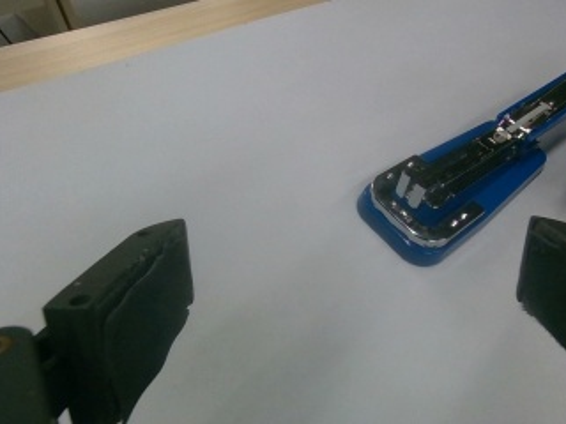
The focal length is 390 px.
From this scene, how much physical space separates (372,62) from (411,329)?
230 millimetres

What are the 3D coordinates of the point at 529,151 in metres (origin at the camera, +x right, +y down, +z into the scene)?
(0.159, -0.039, 0.233)

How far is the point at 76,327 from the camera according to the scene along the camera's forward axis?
0.06 metres

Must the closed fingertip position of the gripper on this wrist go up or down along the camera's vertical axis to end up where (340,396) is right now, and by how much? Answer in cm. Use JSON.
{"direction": "down", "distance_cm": 7.0}

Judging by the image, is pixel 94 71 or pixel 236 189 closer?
pixel 236 189

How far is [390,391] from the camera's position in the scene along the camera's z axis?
0.16 meters

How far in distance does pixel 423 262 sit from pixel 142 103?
0.696 ft

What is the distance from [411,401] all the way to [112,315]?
137 millimetres

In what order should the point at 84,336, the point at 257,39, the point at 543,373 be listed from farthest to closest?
the point at 257,39, the point at 543,373, the point at 84,336

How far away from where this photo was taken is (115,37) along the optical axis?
1.195ft

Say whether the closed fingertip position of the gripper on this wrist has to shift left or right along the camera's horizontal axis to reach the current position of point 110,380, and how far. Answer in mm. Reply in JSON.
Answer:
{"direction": "left", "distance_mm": 49}

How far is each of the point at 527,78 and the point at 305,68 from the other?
0.637 ft

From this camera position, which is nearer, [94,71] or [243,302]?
[243,302]

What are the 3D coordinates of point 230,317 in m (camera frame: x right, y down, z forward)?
(-0.024, 0.048, 0.179)

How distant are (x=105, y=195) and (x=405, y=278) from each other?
0.17 meters

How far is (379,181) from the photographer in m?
0.21

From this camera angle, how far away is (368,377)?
16.3 cm

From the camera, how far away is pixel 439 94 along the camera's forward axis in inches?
11.54

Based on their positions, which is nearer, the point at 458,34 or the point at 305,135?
the point at 305,135

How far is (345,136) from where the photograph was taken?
0.26 m

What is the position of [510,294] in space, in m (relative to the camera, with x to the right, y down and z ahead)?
(0.117, 0.042, 0.188)

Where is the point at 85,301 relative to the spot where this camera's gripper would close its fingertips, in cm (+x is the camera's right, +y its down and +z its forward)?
(-5.2, 0.7, -4.6)

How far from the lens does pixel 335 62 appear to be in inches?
12.38

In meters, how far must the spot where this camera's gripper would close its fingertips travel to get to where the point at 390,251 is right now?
0.10

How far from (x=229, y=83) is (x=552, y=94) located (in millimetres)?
227

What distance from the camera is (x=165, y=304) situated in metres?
0.09

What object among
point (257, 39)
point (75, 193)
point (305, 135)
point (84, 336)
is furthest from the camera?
point (257, 39)
